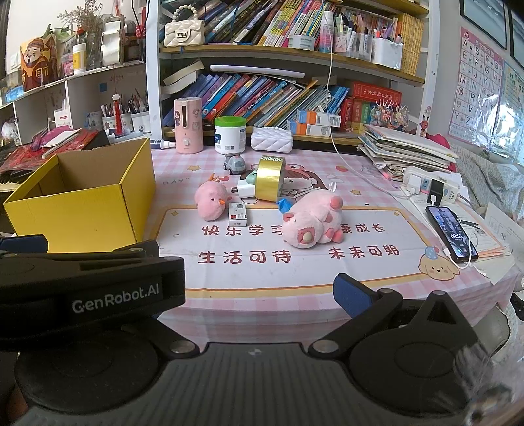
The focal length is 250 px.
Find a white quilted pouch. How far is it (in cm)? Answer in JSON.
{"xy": [275, 139], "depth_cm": 69.4}
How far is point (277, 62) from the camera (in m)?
0.722
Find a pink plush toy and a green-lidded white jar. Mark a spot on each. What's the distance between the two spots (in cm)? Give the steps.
Pink plush toy: pixel (313, 221), depth ≈ 35.0 cm
Green-lidded white jar: pixel (230, 129), depth ≈ 65.2 cm
Gap in the image plane ≈ 29.4 cm
Depth gap = 65.2 - 35.0 = 30.2 cm
Total distance = sqrt(gap in the image plane^2 + depth gap^2) = sqrt(29.4^2 + 30.2^2) = 42.1 cm
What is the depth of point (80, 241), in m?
0.313
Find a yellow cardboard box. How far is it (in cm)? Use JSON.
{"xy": [88, 200], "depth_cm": 28.3}
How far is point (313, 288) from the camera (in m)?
0.312
